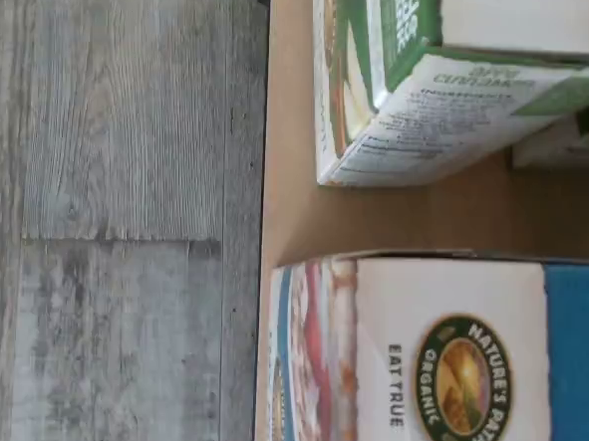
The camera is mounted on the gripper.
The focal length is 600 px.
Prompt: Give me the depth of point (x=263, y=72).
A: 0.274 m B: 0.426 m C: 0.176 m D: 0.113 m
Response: B

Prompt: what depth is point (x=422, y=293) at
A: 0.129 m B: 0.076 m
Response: A

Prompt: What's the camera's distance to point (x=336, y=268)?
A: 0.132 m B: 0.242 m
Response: A

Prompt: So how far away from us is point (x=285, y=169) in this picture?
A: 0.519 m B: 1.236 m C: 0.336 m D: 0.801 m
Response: C

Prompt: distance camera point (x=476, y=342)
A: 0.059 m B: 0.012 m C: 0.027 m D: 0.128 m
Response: D

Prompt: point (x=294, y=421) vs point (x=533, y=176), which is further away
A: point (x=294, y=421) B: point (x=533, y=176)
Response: B

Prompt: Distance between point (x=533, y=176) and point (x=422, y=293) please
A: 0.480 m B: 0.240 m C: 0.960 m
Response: B

